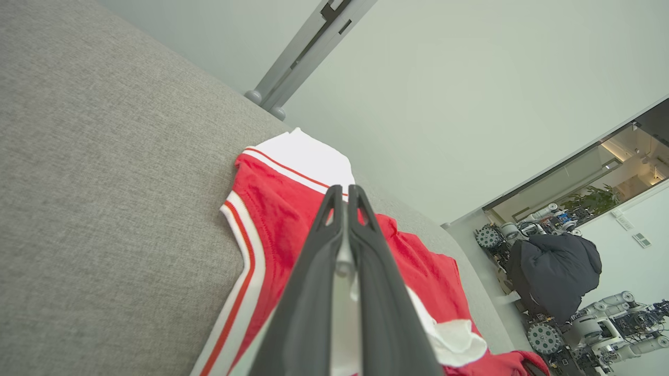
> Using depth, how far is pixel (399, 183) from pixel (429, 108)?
approx. 29.8 cm
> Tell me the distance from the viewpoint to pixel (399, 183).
approx. 91.2 cm
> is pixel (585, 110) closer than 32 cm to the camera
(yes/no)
no
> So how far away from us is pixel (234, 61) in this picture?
approx. 55.1 cm
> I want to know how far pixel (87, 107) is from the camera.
approx. 15.5 cm
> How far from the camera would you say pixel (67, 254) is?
approx. 11.0 cm
